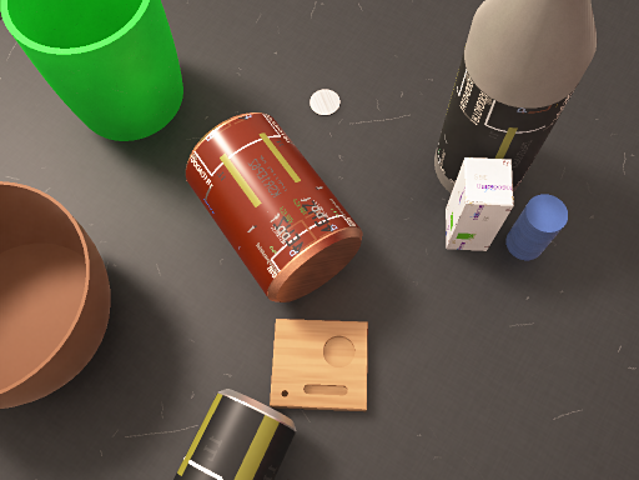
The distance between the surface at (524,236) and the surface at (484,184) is 58mm.
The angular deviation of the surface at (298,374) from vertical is 90°.
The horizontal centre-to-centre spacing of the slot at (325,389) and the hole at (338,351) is 26mm.
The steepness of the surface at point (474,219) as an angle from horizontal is 90°.
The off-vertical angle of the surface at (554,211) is 90°.
